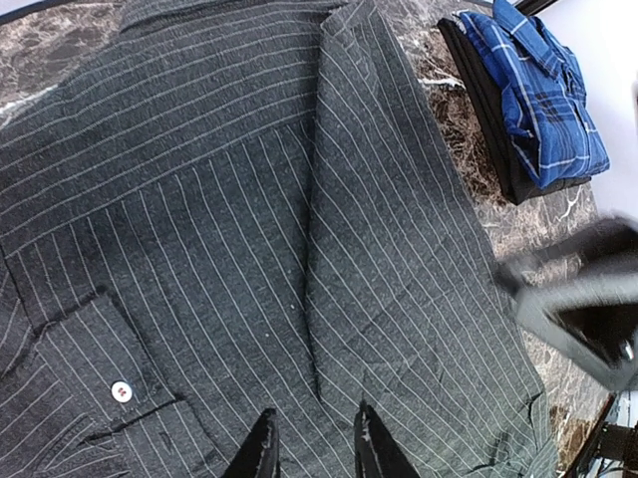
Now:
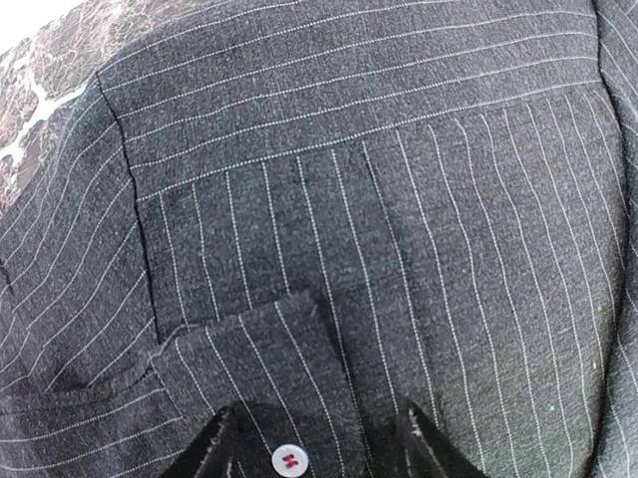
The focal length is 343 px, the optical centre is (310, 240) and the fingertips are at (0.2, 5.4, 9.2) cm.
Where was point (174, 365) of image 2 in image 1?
[49, 347]
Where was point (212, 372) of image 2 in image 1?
[69, 347]
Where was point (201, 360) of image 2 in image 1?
[62, 341]
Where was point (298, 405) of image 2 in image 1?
[117, 356]
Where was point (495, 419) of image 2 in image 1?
[229, 345]
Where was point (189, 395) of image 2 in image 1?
[60, 364]
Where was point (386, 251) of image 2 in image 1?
[142, 261]
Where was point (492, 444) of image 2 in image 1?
[231, 360]
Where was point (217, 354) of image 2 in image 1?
[69, 335]
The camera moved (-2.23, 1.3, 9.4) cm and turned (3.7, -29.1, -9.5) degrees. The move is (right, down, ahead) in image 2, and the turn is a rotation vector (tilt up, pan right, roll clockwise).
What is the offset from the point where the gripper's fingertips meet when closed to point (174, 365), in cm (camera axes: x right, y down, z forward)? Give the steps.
In image 1: (49, 347)
Lens distortion: too large to triangulate
Estimated depth ≈ 9.6 cm
Right of the camera ≈ -4.2 cm
Down from the camera ≈ 3.9 cm
From the fingertips = (right, down, depth) - fingertips = (-4.2, 3.9, 9.6) - (0.2, 5.4, 9.2) = (-4.4, -1.5, 0.4) cm
Would the fingertips close on that exact spot? maybe
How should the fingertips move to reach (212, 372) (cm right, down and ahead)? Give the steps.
In image 1: (69, 347)
Lens distortion: too large to triangulate
Estimated depth ≈ 9.5 cm
Right of the camera ≈ -2.9 cm
Down from the camera ≈ 4.0 cm
From the fingertips = (right, down, depth) - fingertips = (-2.9, 4.0, 9.5) - (0.2, 5.4, 9.2) = (-3.1, -1.4, 0.3) cm
Would the fingertips close on that exact spot? maybe
